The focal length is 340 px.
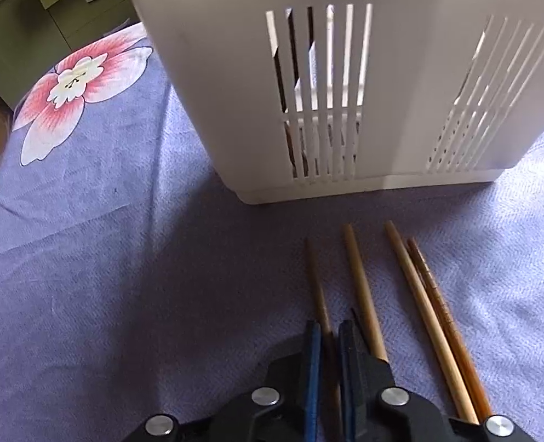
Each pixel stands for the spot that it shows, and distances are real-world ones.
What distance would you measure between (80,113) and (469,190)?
264 millimetres

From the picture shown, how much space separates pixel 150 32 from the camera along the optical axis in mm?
70

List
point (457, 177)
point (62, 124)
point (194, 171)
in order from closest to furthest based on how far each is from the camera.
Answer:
point (457, 177), point (194, 171), point (62, 124)

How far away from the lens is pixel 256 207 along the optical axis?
157 millimetres

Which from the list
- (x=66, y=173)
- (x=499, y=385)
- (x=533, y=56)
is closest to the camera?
(x=533, y=56)

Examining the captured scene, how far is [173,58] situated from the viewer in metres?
0.077

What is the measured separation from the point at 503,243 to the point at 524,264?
0.59 inches

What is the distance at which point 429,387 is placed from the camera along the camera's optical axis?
11.1cm

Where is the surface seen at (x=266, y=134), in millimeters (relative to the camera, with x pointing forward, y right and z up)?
(108, -2, 28)

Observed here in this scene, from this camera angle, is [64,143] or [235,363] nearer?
[235,363]

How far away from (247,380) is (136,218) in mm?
98

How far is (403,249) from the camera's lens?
0.135m

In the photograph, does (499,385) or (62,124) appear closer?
(499,385)

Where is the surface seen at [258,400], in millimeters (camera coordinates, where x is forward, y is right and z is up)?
(76, -5, -45)

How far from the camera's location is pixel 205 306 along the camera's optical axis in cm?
14.0

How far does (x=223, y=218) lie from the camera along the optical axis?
0.157 metres

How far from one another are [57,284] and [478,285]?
21.4cm

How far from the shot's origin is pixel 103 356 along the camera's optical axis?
0.138 meters

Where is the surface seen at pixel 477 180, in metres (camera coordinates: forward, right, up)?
(0.140, 0.097, 0.021)

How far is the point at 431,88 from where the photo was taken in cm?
8.7

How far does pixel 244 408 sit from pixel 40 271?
0.532 feet

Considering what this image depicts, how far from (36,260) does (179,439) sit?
16.3 cm

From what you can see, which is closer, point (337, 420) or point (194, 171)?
point (337, 420)
